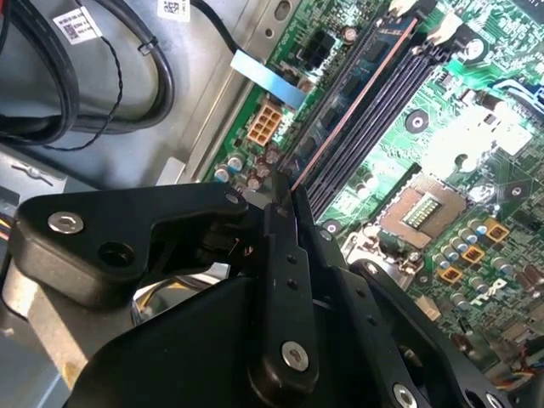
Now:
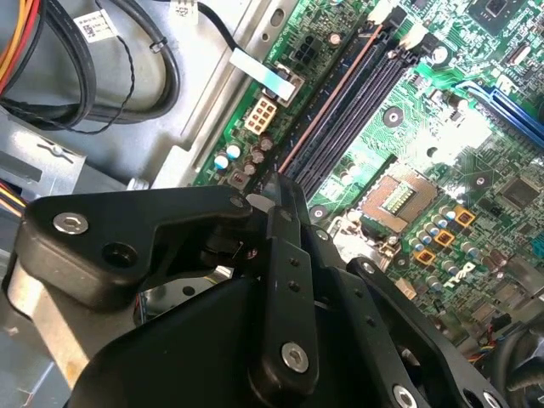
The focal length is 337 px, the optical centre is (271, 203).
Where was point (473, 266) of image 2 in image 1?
[504, 283]
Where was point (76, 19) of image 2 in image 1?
[55, 19]
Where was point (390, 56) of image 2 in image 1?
[415, 52]
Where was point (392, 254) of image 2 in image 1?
[413, 272]
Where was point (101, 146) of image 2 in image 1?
[90, 159]
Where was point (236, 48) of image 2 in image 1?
[236, 48]
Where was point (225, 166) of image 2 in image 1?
[227, 179]
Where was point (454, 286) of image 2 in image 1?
[482, 303]
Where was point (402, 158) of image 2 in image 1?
[426, 168]
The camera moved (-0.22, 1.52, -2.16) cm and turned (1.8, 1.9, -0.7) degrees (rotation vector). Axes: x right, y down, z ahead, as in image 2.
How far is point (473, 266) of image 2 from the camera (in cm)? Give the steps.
Match in image 1: (504, 283)
Lens distortion: small
With the camera's turn undone = (504, 283) rotated by (-1.8, -1.9, 0.7) degrees = (489, 295)
Parallax in y = 295 - 266 = 29 px
Pixels from centre = 295 - 203 = 92 px
Depth = (focal length * move down - pixels from centre * move ahead) / parallax = (337 * 1.52 - 92 * (-2.16)) / 29 = (512.24 - (-198.72)) / 29 = 710.96 / 29 = 24.5 cm
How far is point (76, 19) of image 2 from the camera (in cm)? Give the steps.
Match in image 1: (55, 19)
Lens distortion: small
With the camera's turn undone = (55, 19) rotated by (-1.8, -1.9, 0.7) degrees = (45, 26)
Parallax in x = 45 - 76 = -31 px
Pixels from centre = 45 - 271 = -226 px
Depth = (focal length * move right - pixels from centre * move ahead) / parallax = (337 * (-0.22) - (-226) * (-2.16)) / (-31) = (-74.14 - 488.16) / (-31) = -562.3 / (-31) = 18.1 cm
